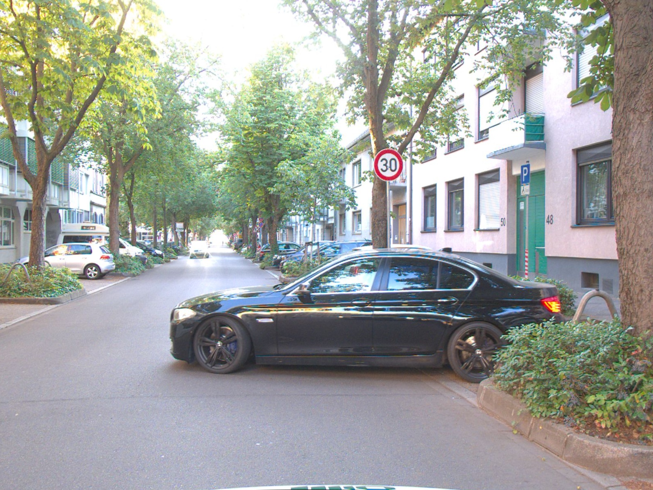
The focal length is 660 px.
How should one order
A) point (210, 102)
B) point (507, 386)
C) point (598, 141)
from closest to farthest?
point (507, 386) < point (598, 141) < point (210, 102)

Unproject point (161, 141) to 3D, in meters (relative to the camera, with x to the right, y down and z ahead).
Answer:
(-8.62, -5.17, 34.19)

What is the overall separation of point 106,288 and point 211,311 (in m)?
16.9

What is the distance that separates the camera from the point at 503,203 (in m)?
21.7

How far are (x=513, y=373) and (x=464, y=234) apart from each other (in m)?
19.4

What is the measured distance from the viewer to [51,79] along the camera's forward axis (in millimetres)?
16342

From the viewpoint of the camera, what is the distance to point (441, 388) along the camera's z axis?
7.29 meters

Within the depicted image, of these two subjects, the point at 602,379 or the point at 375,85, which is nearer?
the point at 602,379

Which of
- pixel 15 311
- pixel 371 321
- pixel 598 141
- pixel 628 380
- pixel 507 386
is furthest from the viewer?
pixel 598 141

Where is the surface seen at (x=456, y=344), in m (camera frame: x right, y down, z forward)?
(1.46, 1.06, 7.45)

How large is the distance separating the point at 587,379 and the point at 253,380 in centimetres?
361

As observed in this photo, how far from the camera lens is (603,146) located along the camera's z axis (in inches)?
639

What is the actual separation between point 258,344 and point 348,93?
26.9ft

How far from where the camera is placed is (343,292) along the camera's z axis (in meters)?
7.61

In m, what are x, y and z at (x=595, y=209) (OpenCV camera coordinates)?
(7.00, -0.87, 17.38)

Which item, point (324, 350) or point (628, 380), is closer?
point (628, 380)

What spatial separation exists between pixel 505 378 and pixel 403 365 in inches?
51.0

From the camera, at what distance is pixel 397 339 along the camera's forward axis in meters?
7.57

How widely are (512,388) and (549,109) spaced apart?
1400 cm

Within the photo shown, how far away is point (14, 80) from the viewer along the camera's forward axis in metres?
17.7

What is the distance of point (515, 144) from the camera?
1939cm

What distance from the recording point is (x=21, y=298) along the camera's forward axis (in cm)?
1641
